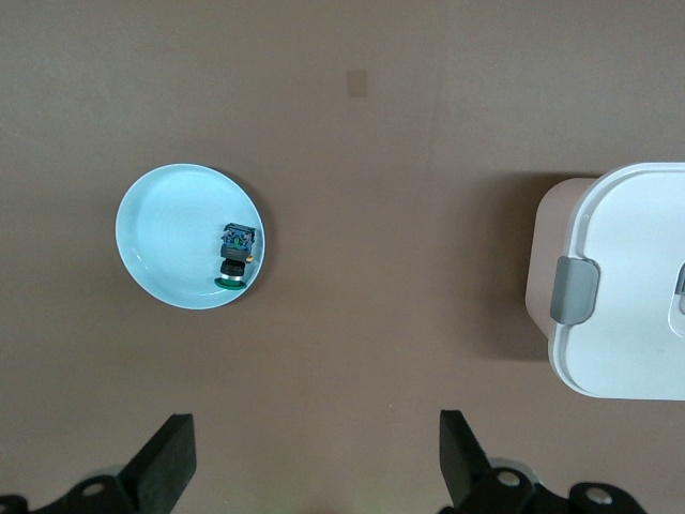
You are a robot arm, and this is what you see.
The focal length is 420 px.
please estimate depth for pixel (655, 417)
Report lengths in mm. Close to 597 millimeters.
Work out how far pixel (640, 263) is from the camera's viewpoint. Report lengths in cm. 38.2 centimeters from the camera.
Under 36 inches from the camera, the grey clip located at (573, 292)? yes
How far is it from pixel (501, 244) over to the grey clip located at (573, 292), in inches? They're about 6.0 inches apart.
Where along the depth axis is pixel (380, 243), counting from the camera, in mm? The depth is 532 millimeters.
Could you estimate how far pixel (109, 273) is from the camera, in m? Pixel (109, 273) sits about 0.545 meters away.
